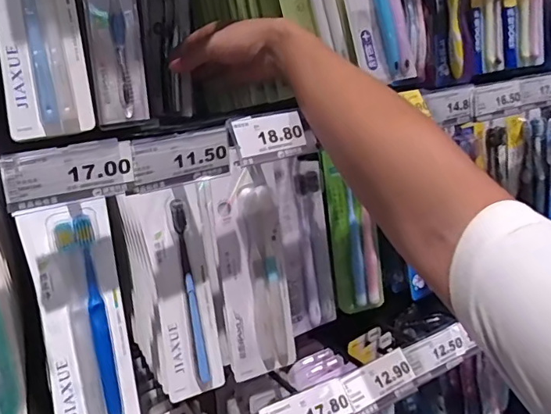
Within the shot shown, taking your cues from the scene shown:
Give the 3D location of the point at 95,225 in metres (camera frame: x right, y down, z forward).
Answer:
(-0.154, 0.015, 0.392)

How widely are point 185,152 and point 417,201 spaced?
18.2cm

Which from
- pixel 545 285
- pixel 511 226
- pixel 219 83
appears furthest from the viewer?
pixel 219 83

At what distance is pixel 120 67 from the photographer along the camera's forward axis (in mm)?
498

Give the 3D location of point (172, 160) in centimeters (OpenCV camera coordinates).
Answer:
(-8.4, -3.8, 37.0)

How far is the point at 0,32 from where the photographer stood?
357 mm

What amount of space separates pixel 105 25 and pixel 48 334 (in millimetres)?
315

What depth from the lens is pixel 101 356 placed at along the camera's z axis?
408mm

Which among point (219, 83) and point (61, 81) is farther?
point (219, 83)

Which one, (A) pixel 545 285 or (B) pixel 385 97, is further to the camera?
(B) pixel 385 97

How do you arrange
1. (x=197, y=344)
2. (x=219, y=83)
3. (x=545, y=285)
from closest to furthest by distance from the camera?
(x=545, y=285) < (x=197, y=344) < (x=219, y=83)

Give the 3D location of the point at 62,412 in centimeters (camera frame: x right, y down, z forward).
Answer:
(-18.2, 17.3, 40.8)

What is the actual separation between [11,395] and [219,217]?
23.2cm

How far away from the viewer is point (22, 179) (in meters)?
0.312

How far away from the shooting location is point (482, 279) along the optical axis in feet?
0.873

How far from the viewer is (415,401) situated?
714 mm

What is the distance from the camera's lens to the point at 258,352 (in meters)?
0.508

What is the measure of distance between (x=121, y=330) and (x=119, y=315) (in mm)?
13

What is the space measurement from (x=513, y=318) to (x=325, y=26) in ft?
1.120

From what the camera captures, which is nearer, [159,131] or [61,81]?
[61,81]

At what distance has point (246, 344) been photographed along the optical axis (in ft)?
1.647

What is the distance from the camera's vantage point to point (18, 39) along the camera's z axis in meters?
0.362

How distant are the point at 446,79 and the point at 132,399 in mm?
536
